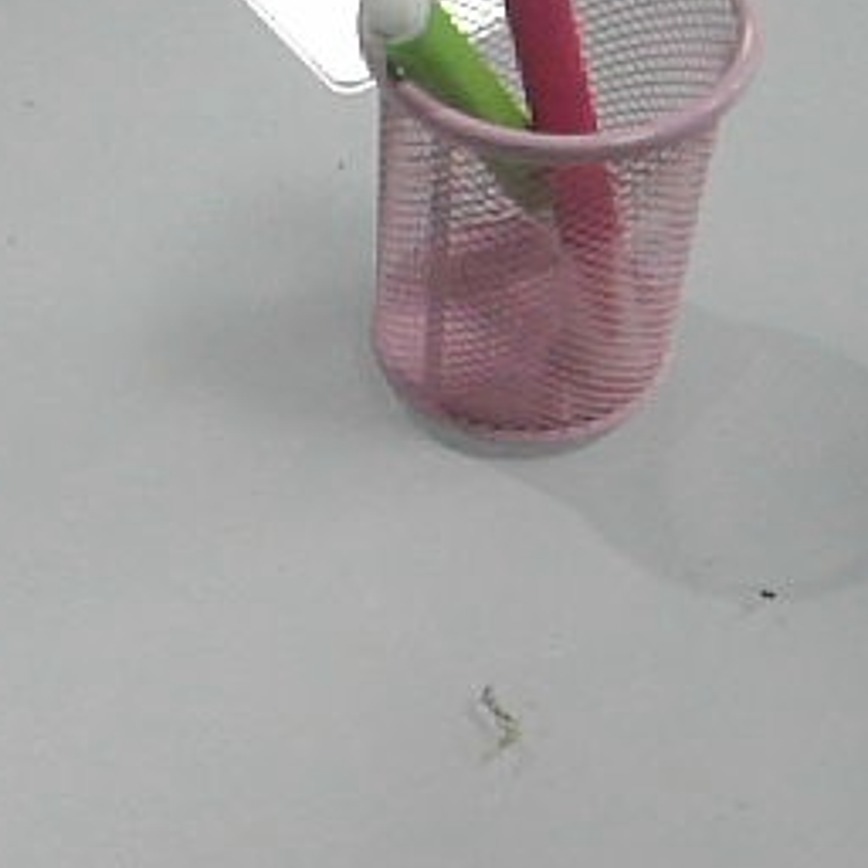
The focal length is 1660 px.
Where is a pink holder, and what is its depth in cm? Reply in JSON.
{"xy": [530, 249], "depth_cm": 37.7}
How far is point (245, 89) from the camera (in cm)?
50.8
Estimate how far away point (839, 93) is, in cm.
50.6
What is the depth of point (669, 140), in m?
0.350
